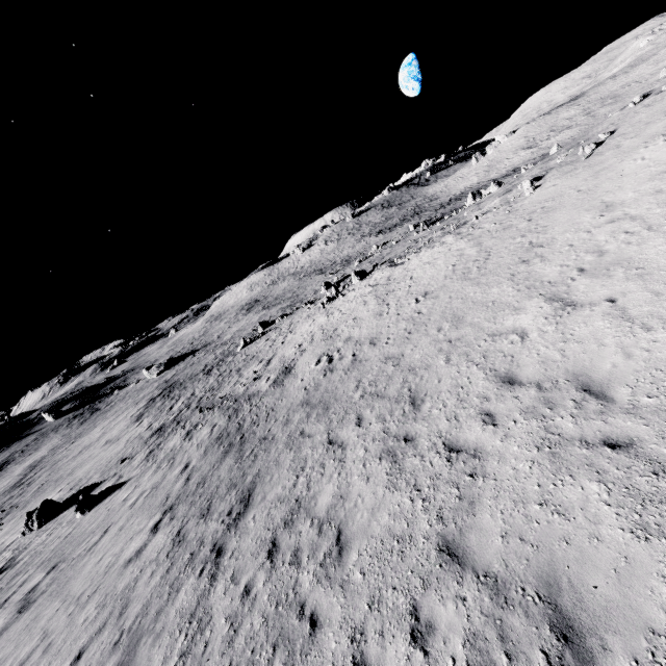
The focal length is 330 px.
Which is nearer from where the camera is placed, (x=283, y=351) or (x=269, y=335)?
(x=283, y=351)

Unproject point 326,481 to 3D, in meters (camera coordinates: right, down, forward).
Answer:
(-0.18, 3.96, 8.88)

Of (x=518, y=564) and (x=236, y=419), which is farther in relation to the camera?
(x=236, y=419)

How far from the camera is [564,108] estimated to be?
72.2 meters

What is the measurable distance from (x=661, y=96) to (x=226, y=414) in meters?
26.2

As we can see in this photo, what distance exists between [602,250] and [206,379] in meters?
34.7

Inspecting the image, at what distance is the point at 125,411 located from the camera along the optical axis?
45688 millimetres

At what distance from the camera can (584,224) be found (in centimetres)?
1130

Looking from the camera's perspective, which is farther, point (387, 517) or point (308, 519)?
point (308, 519)

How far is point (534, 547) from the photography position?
191 inches

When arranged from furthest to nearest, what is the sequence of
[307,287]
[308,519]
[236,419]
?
[307,287]
[236,419]
[308,519]

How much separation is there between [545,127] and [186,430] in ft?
293

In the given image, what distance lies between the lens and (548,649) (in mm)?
3910

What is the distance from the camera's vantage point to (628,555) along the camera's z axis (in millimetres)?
4176

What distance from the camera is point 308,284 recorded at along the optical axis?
222 feet

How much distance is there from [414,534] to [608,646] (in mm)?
2893

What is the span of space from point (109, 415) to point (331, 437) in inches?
2057

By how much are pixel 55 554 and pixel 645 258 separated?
81.0 ft

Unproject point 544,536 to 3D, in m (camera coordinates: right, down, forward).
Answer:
(3.10, 2.98, 4.88)

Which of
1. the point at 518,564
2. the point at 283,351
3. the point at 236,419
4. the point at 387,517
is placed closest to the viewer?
the point at 518,564

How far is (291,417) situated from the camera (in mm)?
13570

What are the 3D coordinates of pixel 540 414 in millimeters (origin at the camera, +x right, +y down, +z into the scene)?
(4123, 1622, 6613)

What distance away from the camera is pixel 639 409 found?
5543 mm
